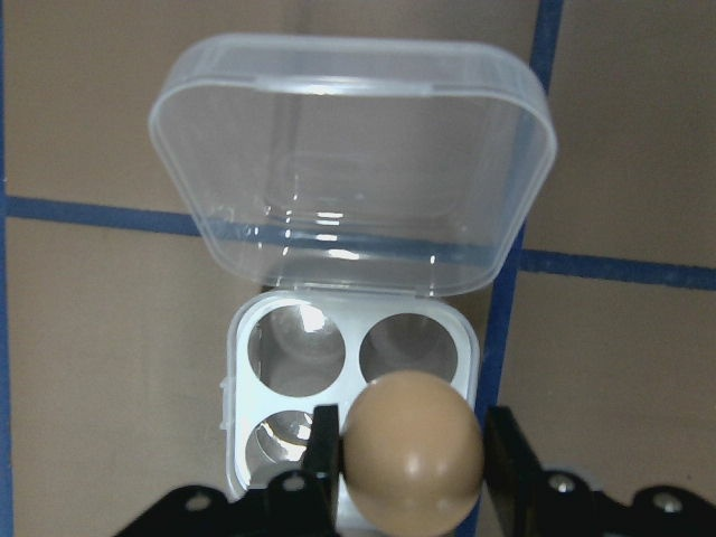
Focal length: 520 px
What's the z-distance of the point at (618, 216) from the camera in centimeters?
22.3

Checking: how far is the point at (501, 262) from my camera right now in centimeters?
22.9

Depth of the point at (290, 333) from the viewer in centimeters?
21.9

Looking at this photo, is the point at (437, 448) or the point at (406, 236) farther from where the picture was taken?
point at (406, 236)

